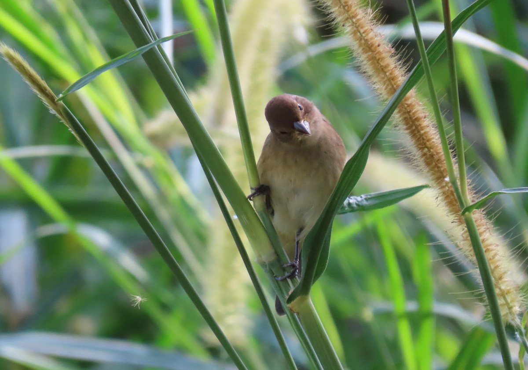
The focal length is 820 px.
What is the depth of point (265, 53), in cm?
38.4
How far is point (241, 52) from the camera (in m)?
0.392
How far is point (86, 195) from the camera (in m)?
0.532
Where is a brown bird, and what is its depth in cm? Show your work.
Pixel: (296, 169)
Endpoints: (277, 310), (301, 97)
Apparent size = sqrt((301 - 277)**2 + (310 - 97)**2) = 214 px
Actual size ~ 11.0 cm
Distance = focal length * actual size / apparent size = 820 * 11.0 / 214 = 42.1 cm
